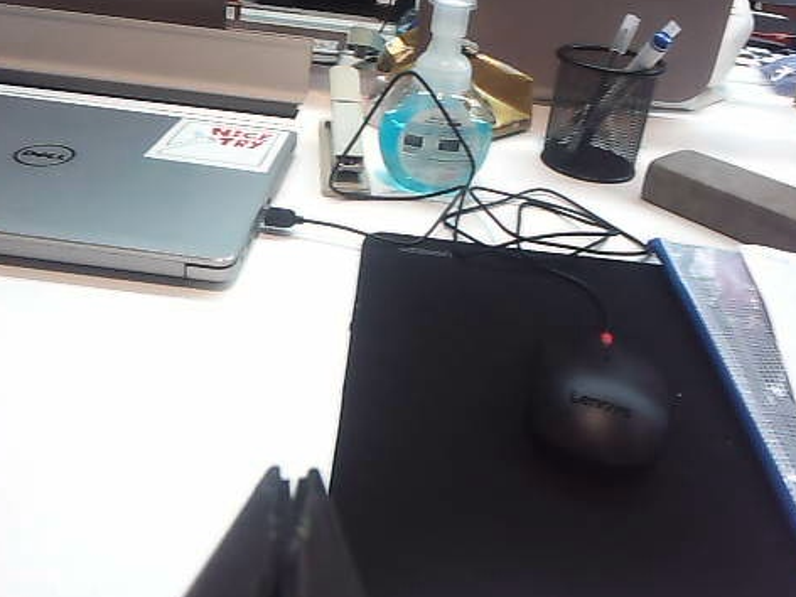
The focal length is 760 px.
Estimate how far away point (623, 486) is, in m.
0.335
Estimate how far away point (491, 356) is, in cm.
41.2
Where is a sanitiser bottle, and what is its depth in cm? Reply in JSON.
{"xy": [437, 130], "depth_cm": 58.0}
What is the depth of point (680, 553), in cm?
30.5
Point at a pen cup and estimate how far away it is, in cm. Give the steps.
Location: (602, 113)
Edge pixels: (577, 177), (613, 52)
Apparent size = √((613 - 577)² + (177 - 52)²) = 130 px
Real size ≈ 11.6 cm
Depth = focal length · real size / apparent size = 760 · 11.6 / 130 = 67.8 cm
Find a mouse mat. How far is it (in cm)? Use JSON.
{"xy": [543, 459], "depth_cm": 34.5}
